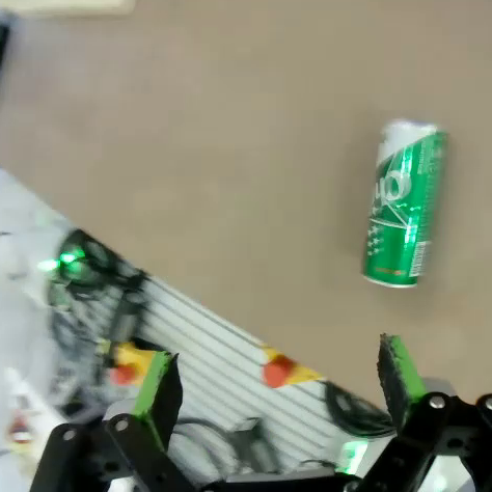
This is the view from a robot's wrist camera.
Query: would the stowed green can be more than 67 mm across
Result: No.
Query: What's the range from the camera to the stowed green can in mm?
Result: 268 mm.
